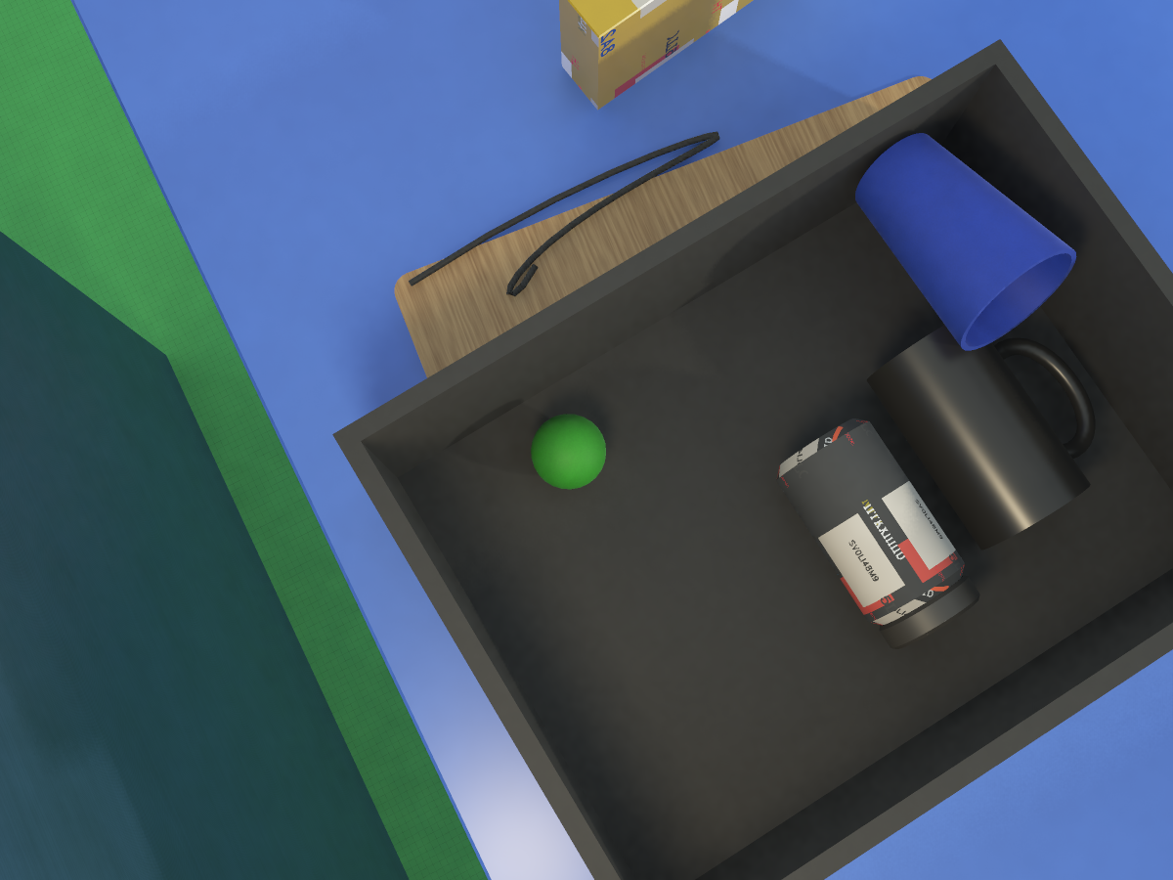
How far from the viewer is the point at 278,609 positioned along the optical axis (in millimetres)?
1518

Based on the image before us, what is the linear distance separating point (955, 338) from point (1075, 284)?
9.7 cm

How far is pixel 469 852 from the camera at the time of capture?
149.7 centimetres

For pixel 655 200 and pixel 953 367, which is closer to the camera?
pixel 953 367

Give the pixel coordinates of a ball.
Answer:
(568, 451)

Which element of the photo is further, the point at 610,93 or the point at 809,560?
the point at 610,93

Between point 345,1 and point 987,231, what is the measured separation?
0.43 m

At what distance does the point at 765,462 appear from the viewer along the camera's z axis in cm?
72.0

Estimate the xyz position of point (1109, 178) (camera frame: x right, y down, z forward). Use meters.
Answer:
(0.322, -0.161, 0.757)

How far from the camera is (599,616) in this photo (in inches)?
27.72

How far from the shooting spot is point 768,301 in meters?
0.74

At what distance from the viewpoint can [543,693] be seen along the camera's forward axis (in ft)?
2.28

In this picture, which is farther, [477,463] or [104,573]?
[104,573]

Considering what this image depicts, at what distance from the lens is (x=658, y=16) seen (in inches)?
27.75

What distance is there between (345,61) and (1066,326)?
1.535ft

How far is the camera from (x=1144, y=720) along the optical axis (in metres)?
0.70

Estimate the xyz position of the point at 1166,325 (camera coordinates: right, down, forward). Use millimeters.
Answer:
(296, -59, 630)

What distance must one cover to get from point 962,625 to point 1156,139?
0.33 meters

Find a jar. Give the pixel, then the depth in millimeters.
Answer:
(877,533), 652 millimeters
